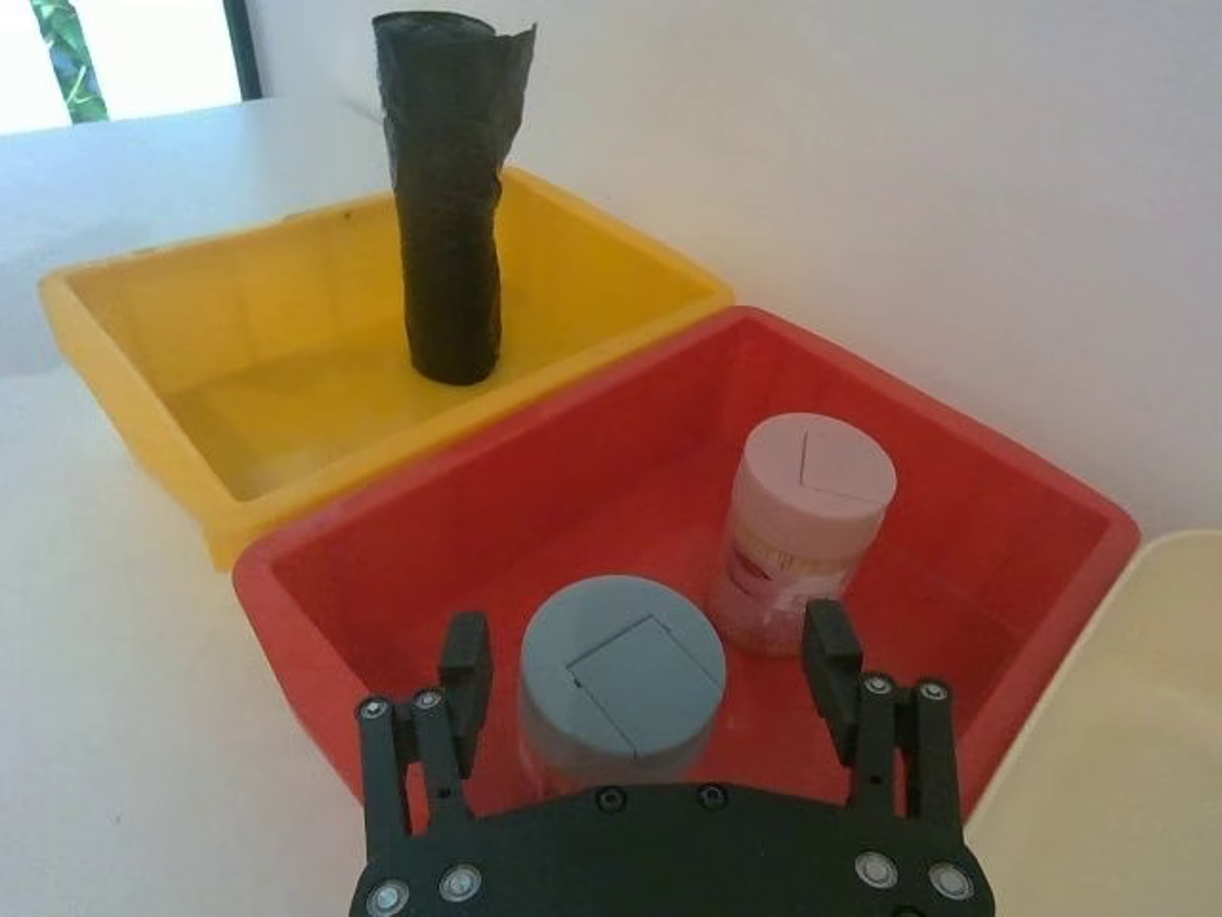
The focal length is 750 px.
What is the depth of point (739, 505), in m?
0.246
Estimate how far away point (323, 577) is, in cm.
22.6
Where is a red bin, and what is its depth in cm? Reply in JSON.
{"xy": [384, 526], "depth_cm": 23.5}
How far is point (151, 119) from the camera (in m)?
0.595
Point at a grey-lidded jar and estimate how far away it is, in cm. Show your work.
Position in the image: (621, 677)
Endpoints: (520, 679), (726, 679)
Apparent size = 726 − 520 = 206 px
True size ≈ 4.9 cm
Depth = focal length × true size ÷ apparent size = 750 × 4.9 ÷ 206 = 17.8 cm
